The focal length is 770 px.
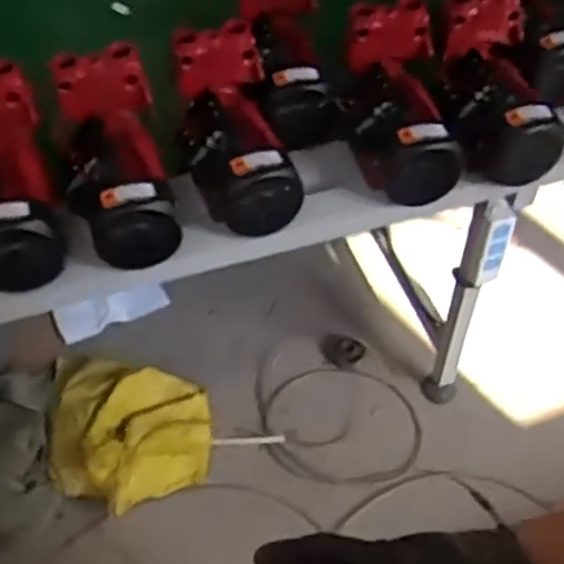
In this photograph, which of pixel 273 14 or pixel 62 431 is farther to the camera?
pixel 62 431

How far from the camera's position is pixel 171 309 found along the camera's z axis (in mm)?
1848

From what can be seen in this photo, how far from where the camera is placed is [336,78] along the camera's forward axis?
1090 mm

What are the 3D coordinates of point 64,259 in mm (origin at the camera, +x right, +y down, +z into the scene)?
(-289, -30, 1035)

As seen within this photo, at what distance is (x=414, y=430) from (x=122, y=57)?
3.241ft

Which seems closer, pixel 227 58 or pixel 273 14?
pixel 227 58

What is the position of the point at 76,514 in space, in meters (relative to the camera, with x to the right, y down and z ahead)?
(-0.405, 0.459, 1.540)

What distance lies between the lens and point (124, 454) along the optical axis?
1.521 m

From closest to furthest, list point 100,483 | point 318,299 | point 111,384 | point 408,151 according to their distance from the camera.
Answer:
1. point 408,151
2. point 100,483
3. point 111,384
4. point 318,299

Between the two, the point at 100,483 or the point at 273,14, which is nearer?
the point at 273,14

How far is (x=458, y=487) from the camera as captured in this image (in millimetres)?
1564

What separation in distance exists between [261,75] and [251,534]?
0.914 m

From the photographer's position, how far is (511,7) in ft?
3.510

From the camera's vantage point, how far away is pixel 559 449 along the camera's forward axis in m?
1.611

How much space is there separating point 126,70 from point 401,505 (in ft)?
3.327

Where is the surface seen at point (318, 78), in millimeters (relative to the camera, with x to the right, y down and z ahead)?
(52, -288, 1091)

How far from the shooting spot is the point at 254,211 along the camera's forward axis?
3.327 feet

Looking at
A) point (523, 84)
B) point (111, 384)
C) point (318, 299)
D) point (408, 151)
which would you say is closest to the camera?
point (408, 151)

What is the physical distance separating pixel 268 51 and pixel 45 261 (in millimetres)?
419

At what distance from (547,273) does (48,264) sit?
1.216 meters

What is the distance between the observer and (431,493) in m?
1.565

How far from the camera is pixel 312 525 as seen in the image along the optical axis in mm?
1550

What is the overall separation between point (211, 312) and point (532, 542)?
4.655ft
